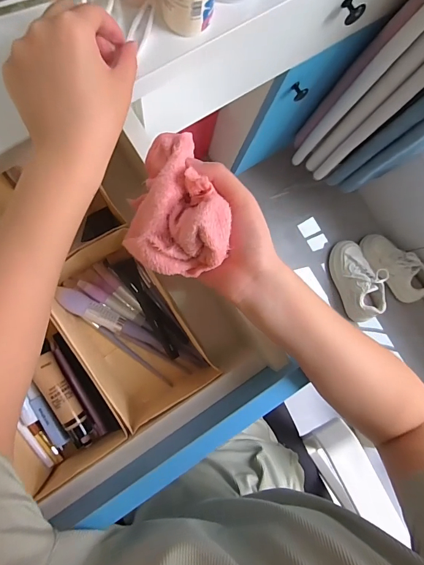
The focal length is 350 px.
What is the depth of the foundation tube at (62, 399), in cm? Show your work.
Opposite edges: (40, 356), (89, 444)
Actual size ≈ 11.1 cm
Apparent size = √((89 − 40)² + (444 − 356)²) = 101 px
Depth = focal length × actual size ÷ apparent size = 350 × 11.1 ÷ 101 = 38.5 cm
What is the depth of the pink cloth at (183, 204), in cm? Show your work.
Opposite edges: (186, 132), (186, 277)
Actual size ≈ 10.4 cm
Apparent size = 277 − 132 = 145 px
Depth = focal length × actual size ÷ apparent size = 350 × 10.4 ÷ 145 = 25.1 cm
